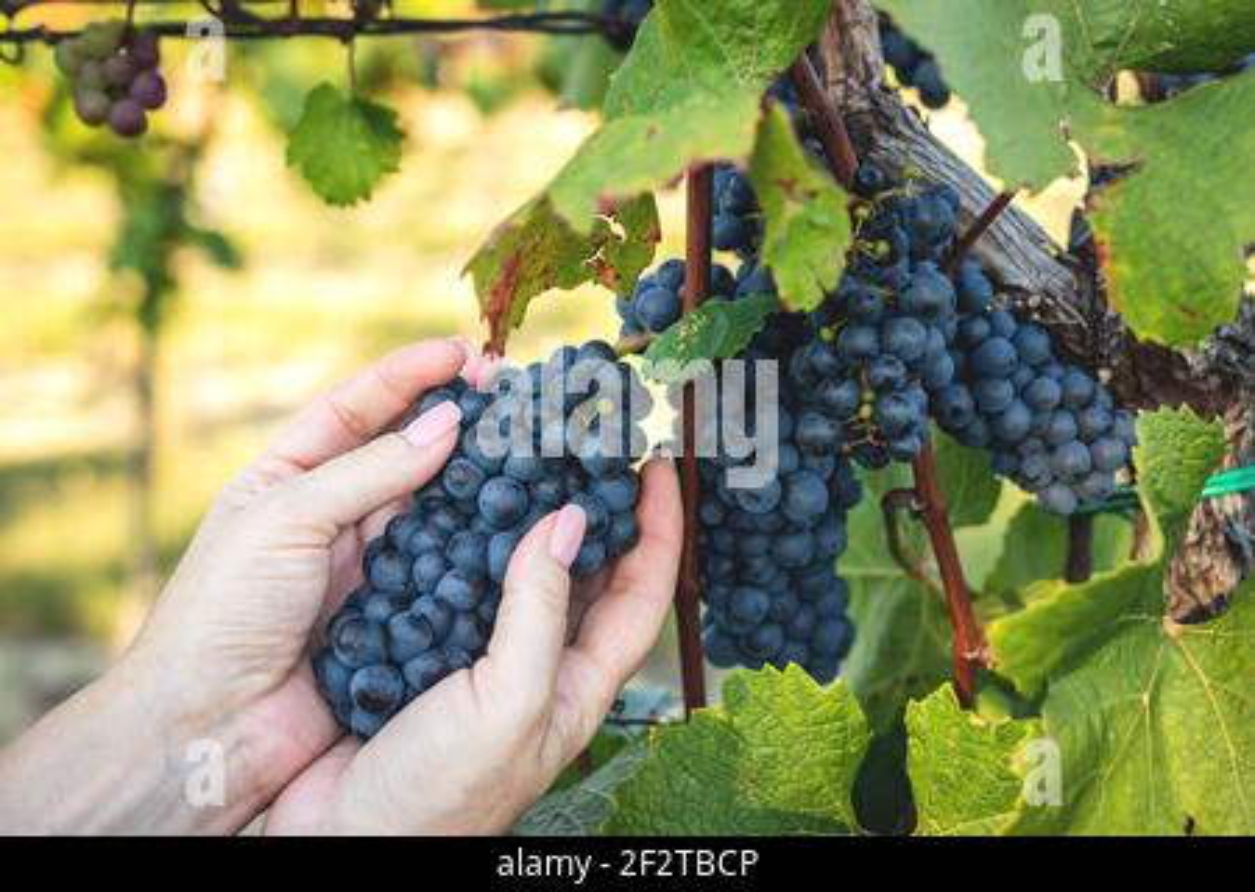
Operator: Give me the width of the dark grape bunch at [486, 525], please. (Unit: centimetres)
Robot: Approx. 7.8 centimetres
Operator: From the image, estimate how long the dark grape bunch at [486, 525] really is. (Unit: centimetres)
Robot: Approx. 14.8 centimetres
